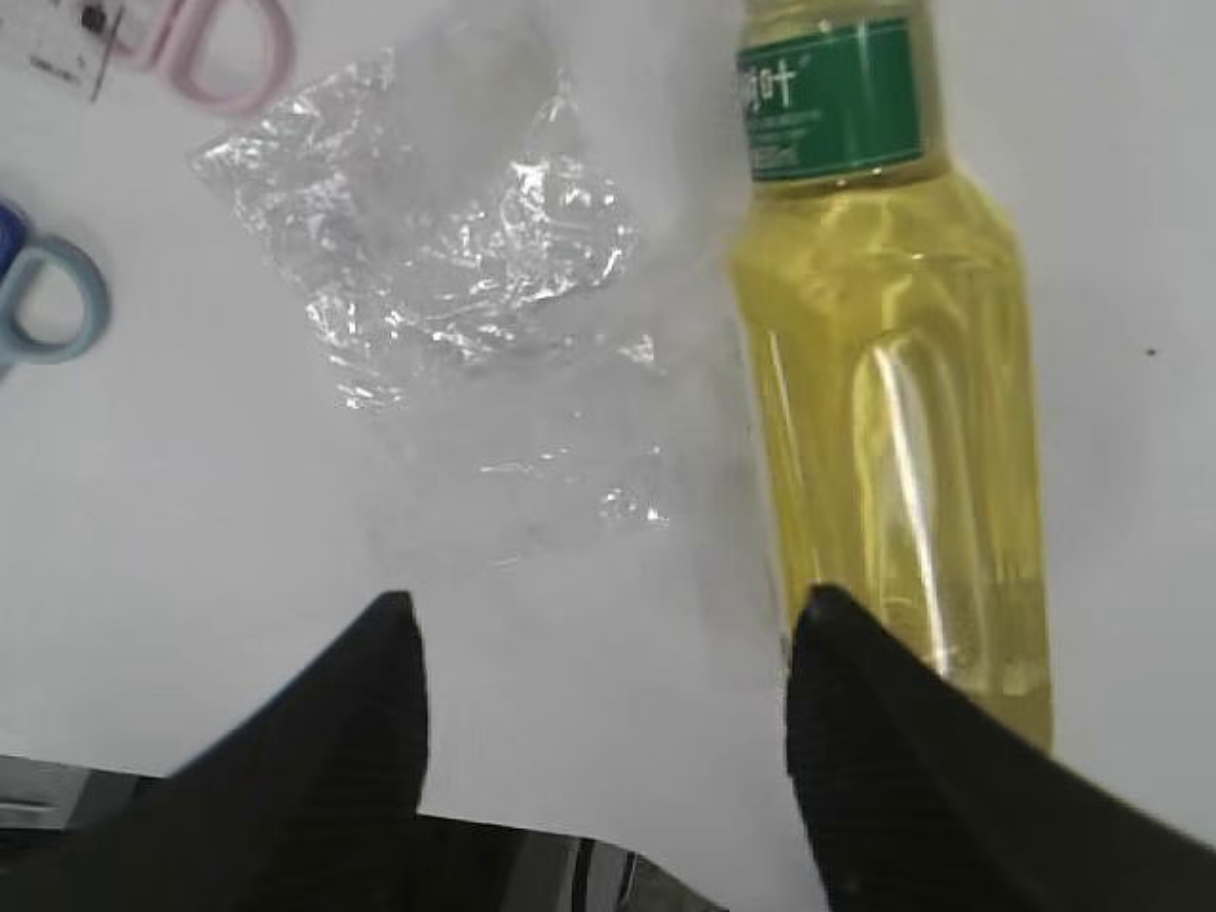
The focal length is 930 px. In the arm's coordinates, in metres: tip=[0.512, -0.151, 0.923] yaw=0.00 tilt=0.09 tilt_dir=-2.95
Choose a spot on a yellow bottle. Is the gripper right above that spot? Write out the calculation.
Yellow bottle: pixel (876, 266)
Spot straight below the gripper: (637, 293)
Error right in the picture ≈ 0.049 m
Error up in the picture ≈ 0.023 m
Picture right, in the arm's axes = (cos(yaw), sin(yaw)) = (cos(0.00), sin(0.00)) = (1.000, 0.000)
Picture up, in the arm's axes = (-sin(yaw), cos(yaw)) = (0.000, 1.000)
Move = error right * picture right + error up * picture up = 0.049 * (1.000, 0.000) + 0.023 * (0.000, 1.000) = (0.049, 0.023) m
Target = tip + move = (0.512, -0.151) + (0.049, 0.023) = (0.561, -0.128) m
Length of the move = sqrt(0.049^2 + 0.023^2) = 0.054 m
Lined up (within 0.02 m)? 0.054 >= 0.02, so no
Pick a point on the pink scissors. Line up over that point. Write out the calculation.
Pink scissors: pixel (171, 46)
Spot straight below the gripper: (637, 293)
Error right in the picture ≈ -0.115 m
Error up in the picture ≈ 0.057 m
Picture right, in the arm's axes = (cos(yaw), sin(yaw)) = (cos(0.00), sin(0.00)) = (1.000, 0.000)
Picture up, in the arm's axes = (-sin(yaw), cos(yaw)) = (0.000, 1.000)
Move = error right * picture right + error up * picture up = -0.115 * (1.000, 0.000) + 0.057 * (0.000, 1.000) = (-0.115, 0.057) m
Target = tip + move = (0.512, -0.151) + (-0.115, 0.057) = (0.397, -0.094) m
Length of the move = sqrt((-0.115)^2 + 0.057^2) = 0.128 m
Lined up to begin with (within 0.02 m)? 0.128 >= 0.02, so no
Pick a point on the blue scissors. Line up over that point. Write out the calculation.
Blue scissors: pixel (23, 255)
Spot straight below the gripper: (637, 293)
Error right in the picture ≈ -0.160 m
Error up in the picture ≈ 0.006 m
Picture right, in the arm's axes = (cos(yaw), sin(yaw)) = (cos(0.00), sin(0.00)) = (1.000, 0.000)
Picture up, in the arm's axes = (-sin(yaw), cos(yaw)) = (0.000, 1.000)
Move = error right * picture right + error up * picture up = -0.160 * (1.000, 0.000) + 0.006 * (0.000, 1.000) = (-0.160, 0.006) m
Target = tip + move = (0.512, -0.151) + (-0.160, 0.006) = (0.352, -0.145) m
Length of the move = sqrt((-0.160)^2 + 0.006^2) = 0.160 m
Lined up to begin with (within 0.02 m)? 0.160 >= 0.02, so no
